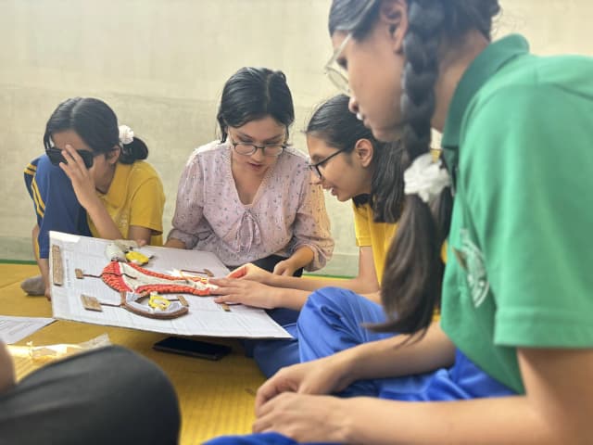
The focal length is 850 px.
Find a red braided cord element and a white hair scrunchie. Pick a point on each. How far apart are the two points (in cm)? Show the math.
Red braided cord element: pixel (160, 288), depth ≈ 185.6 cm
White hair scrunchie: pixel (425, 178), depth ≈ 120.9 cm
Offset in the image plane ≈ 52.4 cm
Depth offset = 185.6 - 120.9 = 64.7 cm
Distance = sqrt(offset in the image plane^2 + depth offset^2) = sqrt(52.4^2 + 64.7^2) = 83.3 cm
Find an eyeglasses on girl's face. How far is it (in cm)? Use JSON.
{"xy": [254, 147], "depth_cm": 212.0}
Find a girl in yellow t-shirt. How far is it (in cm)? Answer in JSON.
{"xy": [92, 183], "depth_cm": 225.4}
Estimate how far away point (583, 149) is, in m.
1.053
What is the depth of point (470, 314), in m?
1.174
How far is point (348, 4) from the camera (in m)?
1.250
